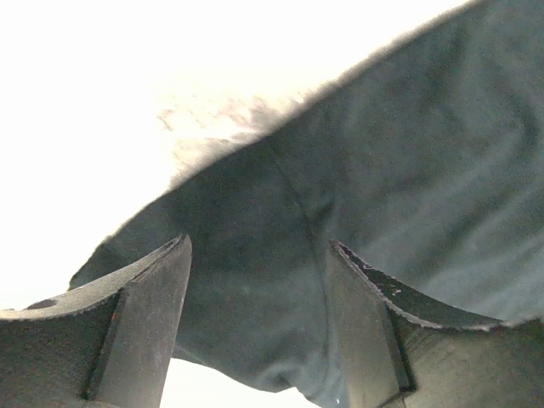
How far the fingers are from the black fabric @ (414, 166) in centimeters? Answer: 7.9 centimeters
